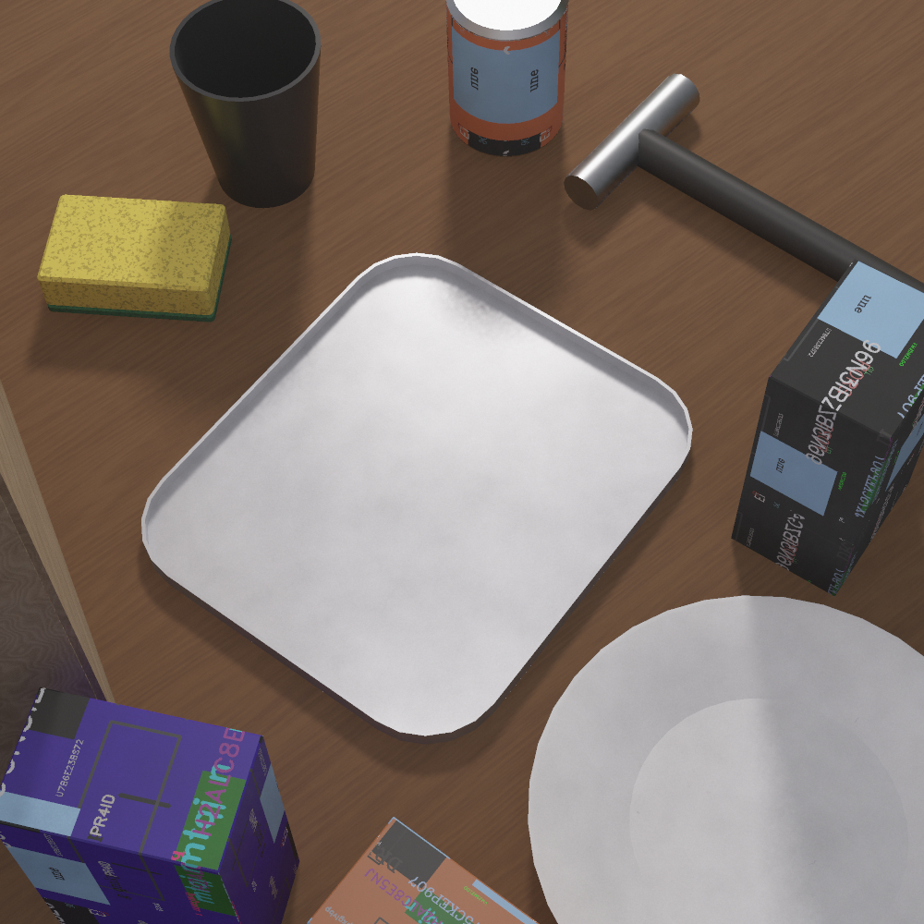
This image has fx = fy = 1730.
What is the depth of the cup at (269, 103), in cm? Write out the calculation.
Actual size ≈ 7.7 cm
Edges: (188, 103), (317, 103)
Size in pixels = 317 − 188 = 129 px
Distance from the camera = focal length × actual size ÷ size in pixels = 1730 × 7.7 ÷ 129 = 103.3 cm
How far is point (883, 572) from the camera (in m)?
0.95
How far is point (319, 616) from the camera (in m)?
0.94
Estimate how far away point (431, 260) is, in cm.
105.7
